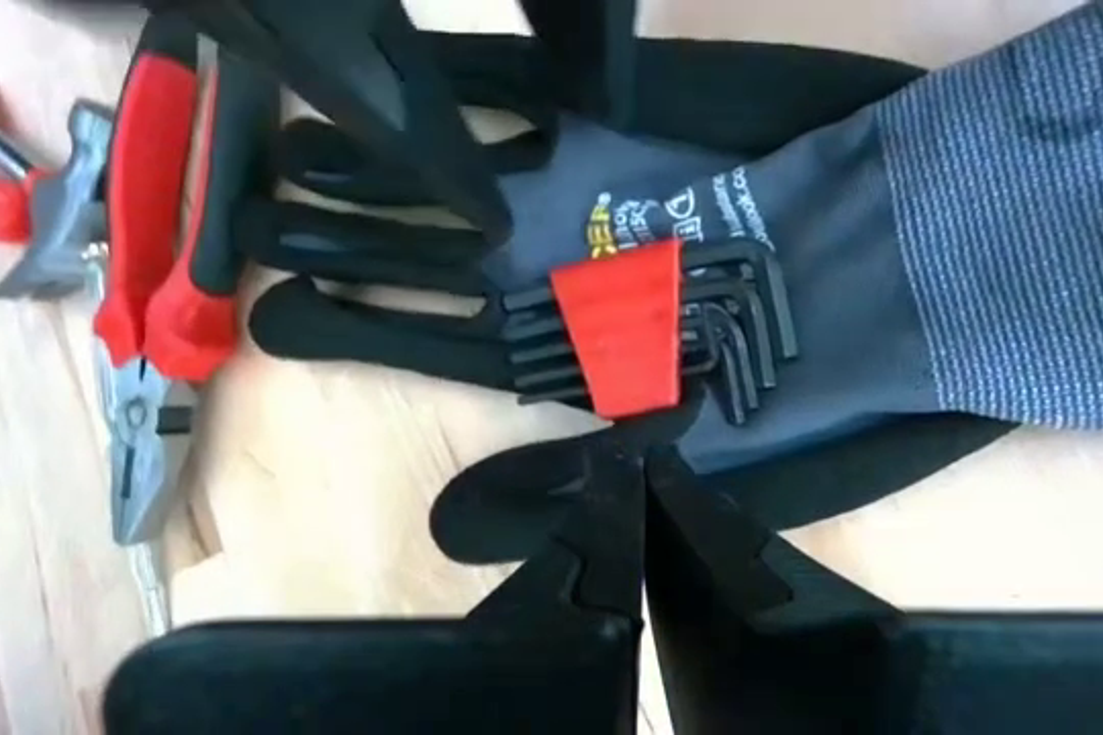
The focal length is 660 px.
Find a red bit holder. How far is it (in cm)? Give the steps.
Position in the image: (617, 292)
Endpoints: (614, 258), (654, 410)
Size in the image = sqrt((654 - 614)^2 + (410 - 258)^2) = 157 px
Real size ≈ 3.2 cm
Distance = focal length * real size / size in the image = 660 * 3.2 / 157 = 13.5 cm
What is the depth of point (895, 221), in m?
0.115
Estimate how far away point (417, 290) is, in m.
0.171
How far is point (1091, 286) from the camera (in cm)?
10.2
